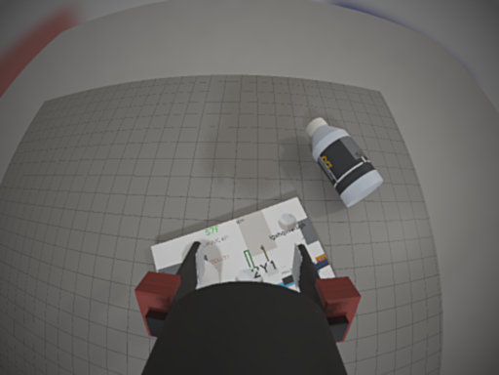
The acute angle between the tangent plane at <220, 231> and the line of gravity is 90 degrees.
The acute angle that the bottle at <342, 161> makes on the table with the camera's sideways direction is 65 degrees.
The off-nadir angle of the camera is 27 degrees.
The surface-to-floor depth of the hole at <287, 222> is 9 millimeters.
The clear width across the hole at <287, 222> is 22 millimeters.
